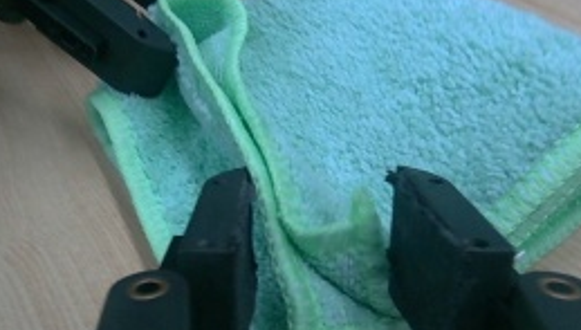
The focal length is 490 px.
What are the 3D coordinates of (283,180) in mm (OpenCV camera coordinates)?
(-2, 3, 106)

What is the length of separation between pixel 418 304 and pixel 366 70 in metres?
0.080

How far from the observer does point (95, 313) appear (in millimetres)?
128

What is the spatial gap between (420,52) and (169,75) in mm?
74

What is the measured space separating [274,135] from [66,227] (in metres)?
0.070

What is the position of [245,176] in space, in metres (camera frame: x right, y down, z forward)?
(-0.009, 0.002, 0.097)

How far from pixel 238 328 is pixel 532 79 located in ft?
0.309

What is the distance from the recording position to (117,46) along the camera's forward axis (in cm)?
13.7

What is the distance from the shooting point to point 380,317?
0.310 feet

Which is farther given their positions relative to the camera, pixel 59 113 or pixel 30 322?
pixel 59 113

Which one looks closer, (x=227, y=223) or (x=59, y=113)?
(x=227, y=223)

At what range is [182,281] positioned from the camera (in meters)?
0.067

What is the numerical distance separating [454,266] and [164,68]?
10.5cm

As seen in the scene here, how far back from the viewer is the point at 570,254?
12.0 centimetres

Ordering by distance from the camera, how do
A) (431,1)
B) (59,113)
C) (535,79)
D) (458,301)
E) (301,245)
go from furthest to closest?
(59,113), (431,1), (535,79), (301,245), (458,301)

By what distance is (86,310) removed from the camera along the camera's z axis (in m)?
0.129

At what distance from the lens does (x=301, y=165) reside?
13.0 centimetres

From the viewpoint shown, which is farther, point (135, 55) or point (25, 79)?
point (25, 79)

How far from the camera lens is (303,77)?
0.503ft

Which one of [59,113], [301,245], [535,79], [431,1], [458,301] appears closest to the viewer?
[458,301]

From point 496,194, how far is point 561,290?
0.109 ft

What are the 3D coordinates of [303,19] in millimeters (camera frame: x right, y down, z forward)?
(4, -49, 166)

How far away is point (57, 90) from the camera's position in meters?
0.192
